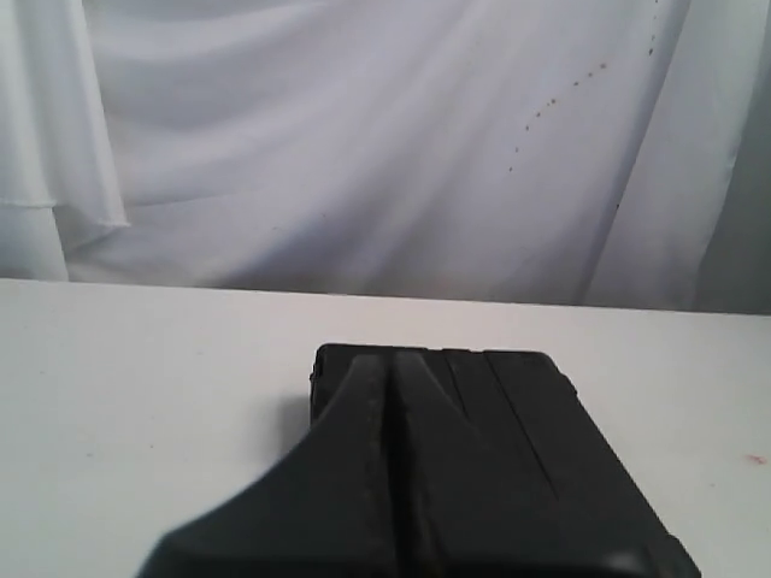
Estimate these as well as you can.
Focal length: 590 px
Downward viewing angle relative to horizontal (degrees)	25
